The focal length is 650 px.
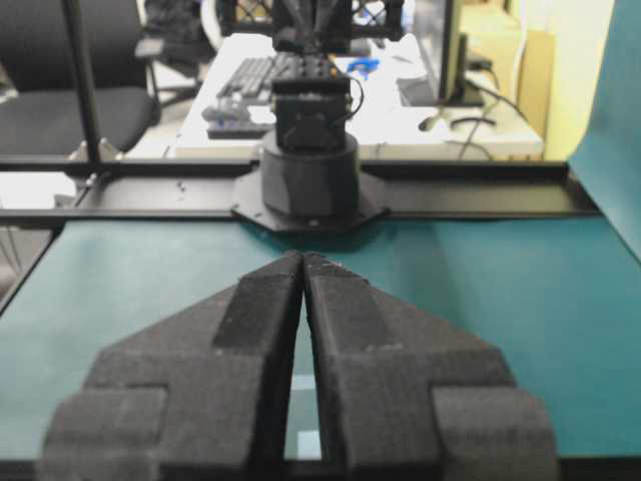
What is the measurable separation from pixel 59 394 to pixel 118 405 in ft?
1.725

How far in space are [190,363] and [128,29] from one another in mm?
2248

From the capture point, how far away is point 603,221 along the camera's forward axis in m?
0.811

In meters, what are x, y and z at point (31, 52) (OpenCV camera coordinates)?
(-0.916, -0.635, 2.088)

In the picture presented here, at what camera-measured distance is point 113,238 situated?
2.570ft

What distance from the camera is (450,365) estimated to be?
8.4 centimetres

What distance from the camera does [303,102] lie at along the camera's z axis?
0.715 m

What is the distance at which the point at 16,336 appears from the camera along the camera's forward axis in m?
0.622

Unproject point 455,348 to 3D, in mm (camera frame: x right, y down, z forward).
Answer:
(19, 13, 89)

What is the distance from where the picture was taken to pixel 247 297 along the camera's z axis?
11.5 centimetres

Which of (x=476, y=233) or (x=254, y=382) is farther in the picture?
(x=476, y=233)

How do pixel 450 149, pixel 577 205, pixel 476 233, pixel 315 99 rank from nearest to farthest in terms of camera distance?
pixel 315 99 < pixel 476 233 < pixel 577 205 < pixel 450 149

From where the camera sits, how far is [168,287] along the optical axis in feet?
2.293

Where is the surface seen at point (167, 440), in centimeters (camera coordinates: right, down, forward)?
(-1.8, 2.3, 7.8)

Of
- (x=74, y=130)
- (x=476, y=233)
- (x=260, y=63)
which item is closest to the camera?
(x=476, y=233)

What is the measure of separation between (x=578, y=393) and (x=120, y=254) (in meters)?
0.506

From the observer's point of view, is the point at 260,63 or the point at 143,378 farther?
the point at 260,63

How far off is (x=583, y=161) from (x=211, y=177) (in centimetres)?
50.9

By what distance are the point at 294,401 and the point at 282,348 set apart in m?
0.448

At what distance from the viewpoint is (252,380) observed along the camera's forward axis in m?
0.085

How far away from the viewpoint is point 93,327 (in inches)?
25.15

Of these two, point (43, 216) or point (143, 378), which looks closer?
point (143, 378)

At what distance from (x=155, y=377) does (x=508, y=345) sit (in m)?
0.557
